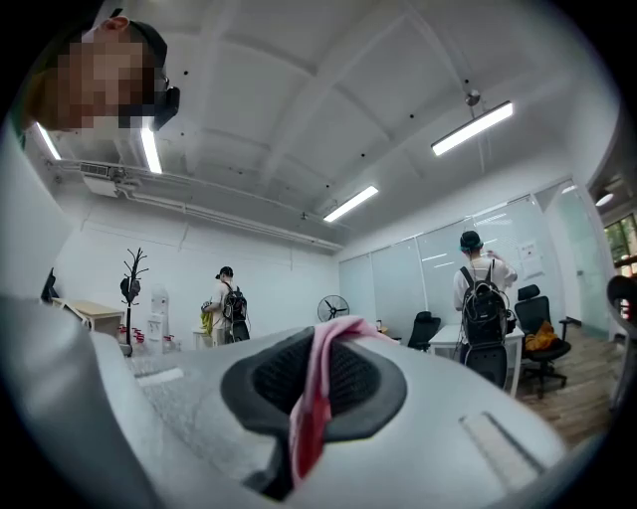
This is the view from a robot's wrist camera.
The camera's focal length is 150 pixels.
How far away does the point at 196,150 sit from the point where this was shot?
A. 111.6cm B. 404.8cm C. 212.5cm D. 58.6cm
C. 212.5cm

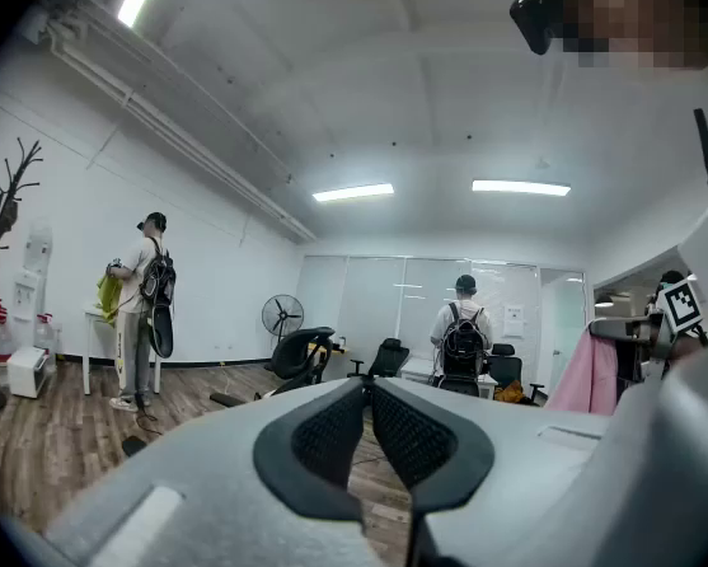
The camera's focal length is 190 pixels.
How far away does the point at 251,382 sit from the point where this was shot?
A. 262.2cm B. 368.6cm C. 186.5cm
A. 262.2cm

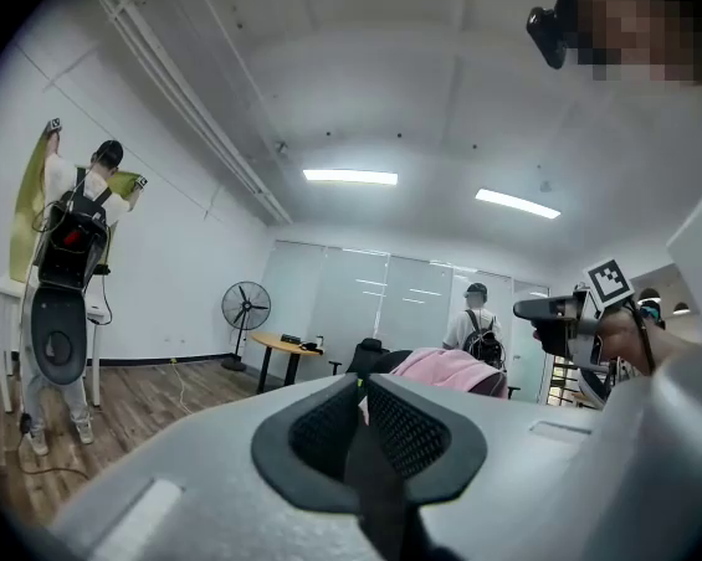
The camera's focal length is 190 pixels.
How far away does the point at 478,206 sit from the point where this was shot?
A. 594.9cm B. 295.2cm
B. 295.2cm

